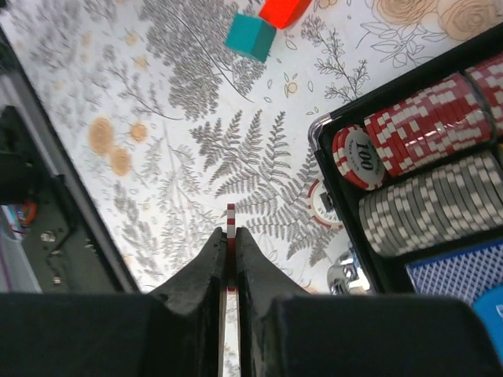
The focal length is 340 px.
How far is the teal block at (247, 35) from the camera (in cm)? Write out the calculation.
True size ≈ 3.3 cm
Opposite edges: (230, 29), (271, 44)
Size in the image = sqrt((271 - 230)^2 + (44 - 29)^2) = 44 px
Distance from the camera = focal length * true size / size in the image = 340 * 3.3 / 44 = 25.5 cm
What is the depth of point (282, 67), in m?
0.262
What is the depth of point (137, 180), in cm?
34.4
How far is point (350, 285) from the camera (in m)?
0.230
